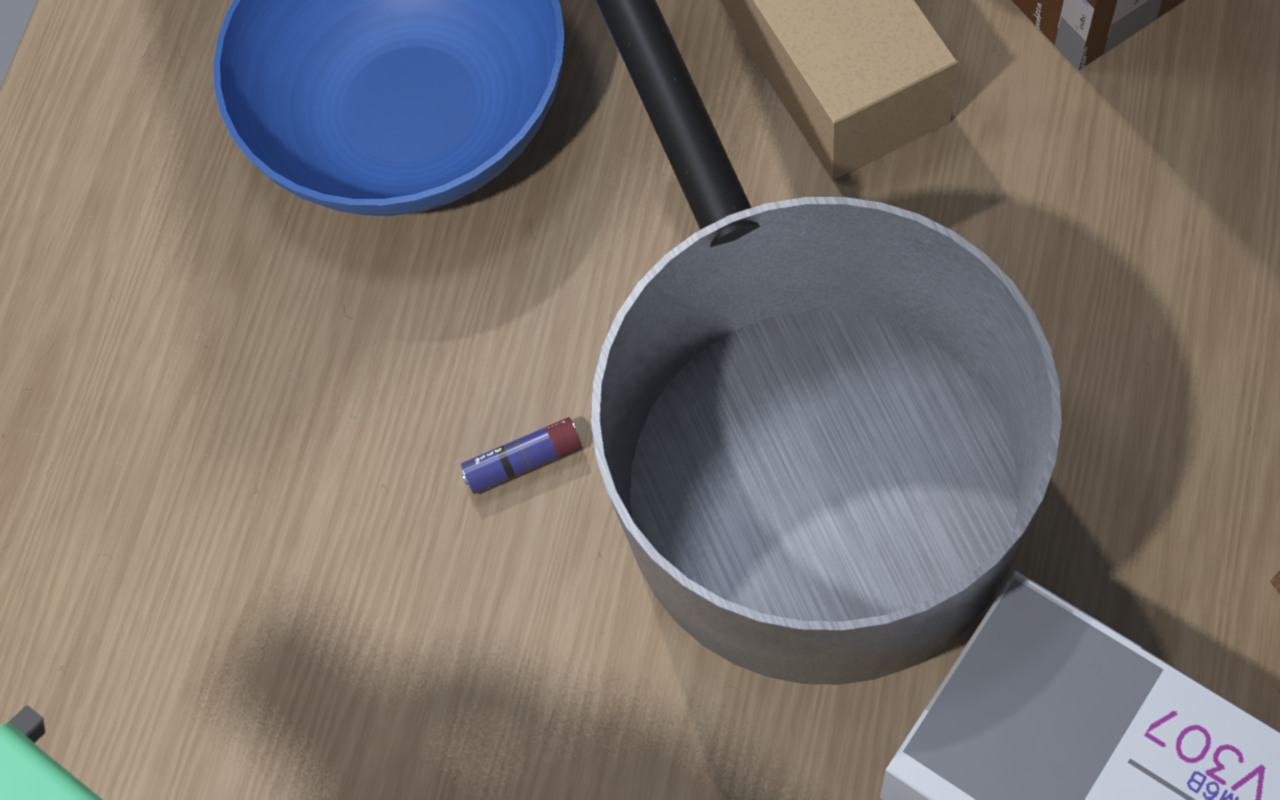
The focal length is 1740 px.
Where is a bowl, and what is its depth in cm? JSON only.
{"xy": [386, 94], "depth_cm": 80.7}
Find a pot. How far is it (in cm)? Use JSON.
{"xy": [815, 413], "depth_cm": 72.8}
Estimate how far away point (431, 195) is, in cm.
73.2
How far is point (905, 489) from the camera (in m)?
0.711
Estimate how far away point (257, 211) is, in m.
0.794
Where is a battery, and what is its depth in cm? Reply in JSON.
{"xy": [521, 455], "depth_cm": 72.2}
